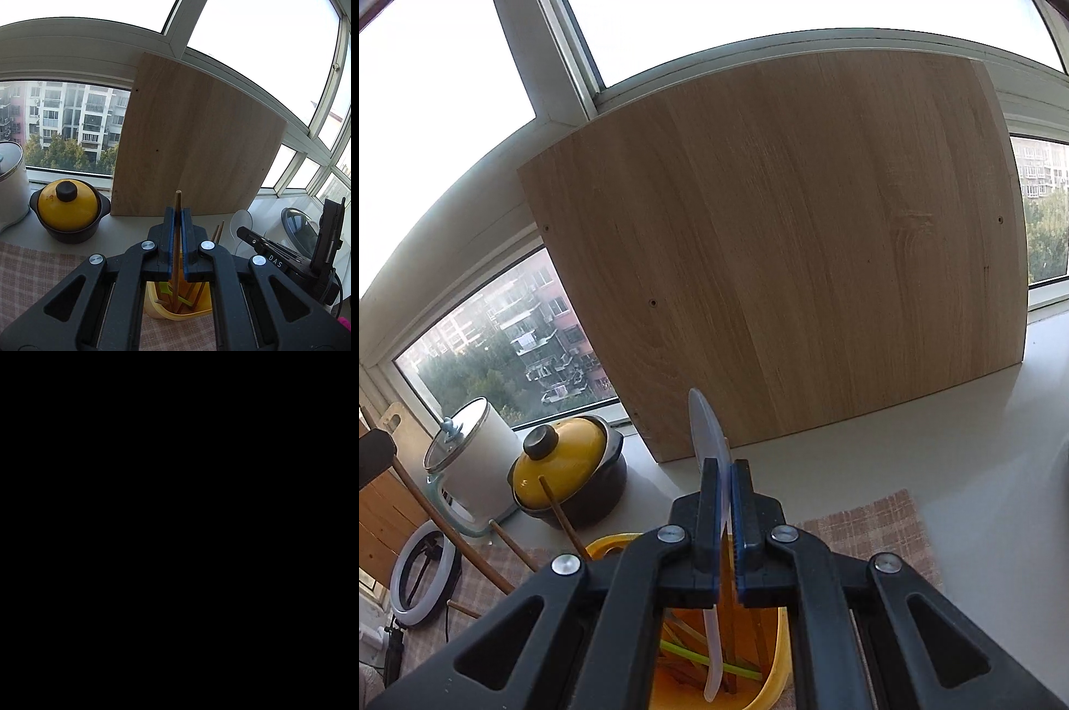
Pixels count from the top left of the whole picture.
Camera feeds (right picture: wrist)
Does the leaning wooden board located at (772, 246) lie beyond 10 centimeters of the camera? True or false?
True
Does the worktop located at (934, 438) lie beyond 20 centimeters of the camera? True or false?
True
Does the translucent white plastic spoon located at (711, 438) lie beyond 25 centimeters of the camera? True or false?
False
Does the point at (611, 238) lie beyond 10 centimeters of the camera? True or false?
True
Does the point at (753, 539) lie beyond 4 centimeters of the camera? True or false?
True
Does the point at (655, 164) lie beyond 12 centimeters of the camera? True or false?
True
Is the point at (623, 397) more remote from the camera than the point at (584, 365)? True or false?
False
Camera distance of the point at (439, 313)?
Looks like 43.3 centimeters.
